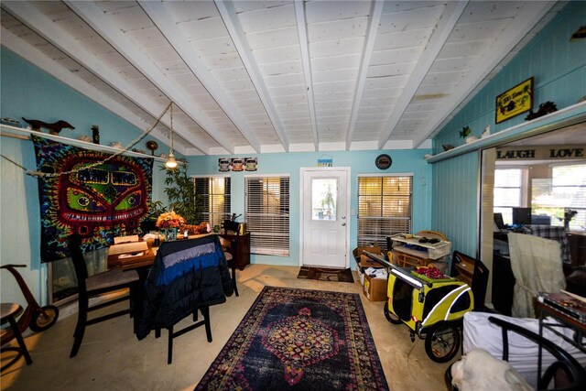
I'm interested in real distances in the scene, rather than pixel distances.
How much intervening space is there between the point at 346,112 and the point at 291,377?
3149 mm

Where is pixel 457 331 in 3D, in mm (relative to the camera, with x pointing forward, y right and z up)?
(1800, 1541, -1279)

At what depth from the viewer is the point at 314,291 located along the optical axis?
302cm

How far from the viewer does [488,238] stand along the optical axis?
7.71 ft

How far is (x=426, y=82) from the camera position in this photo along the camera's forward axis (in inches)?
86.9

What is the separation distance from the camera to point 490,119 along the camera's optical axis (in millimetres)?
2254

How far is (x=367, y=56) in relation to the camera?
1.81m

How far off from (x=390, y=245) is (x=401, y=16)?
302 cm

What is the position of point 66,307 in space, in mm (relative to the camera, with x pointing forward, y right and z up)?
(2541, -2999, -1478)

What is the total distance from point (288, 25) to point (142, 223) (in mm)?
3450

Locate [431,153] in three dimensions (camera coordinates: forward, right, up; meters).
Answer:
(3.73, 2.70, 0.82)

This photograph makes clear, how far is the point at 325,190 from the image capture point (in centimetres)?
410

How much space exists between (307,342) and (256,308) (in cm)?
86

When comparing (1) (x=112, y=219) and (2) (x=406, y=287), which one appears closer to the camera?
(2) (x=406, y=287)

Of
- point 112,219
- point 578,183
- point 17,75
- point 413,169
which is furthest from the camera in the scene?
point 413,169

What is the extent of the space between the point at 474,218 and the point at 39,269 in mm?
5485

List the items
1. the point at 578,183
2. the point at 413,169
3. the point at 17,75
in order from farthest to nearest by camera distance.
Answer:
the point at 413,169 > the point at 17,75 > the point at 578,183

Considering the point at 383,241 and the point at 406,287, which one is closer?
the point at 406,287

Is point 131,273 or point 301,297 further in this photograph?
point 301,297

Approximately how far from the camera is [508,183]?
2119 mm

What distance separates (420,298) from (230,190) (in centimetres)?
387

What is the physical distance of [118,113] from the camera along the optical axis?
9.62 feet

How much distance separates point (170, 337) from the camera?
1724mm
